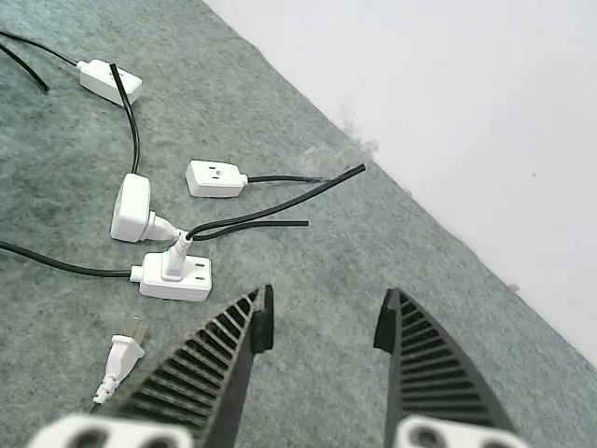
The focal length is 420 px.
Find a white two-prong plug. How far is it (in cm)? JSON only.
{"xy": [171, 274], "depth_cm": 30.0}
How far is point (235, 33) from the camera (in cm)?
61.7
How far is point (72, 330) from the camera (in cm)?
26.8
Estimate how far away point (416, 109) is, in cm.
54.7
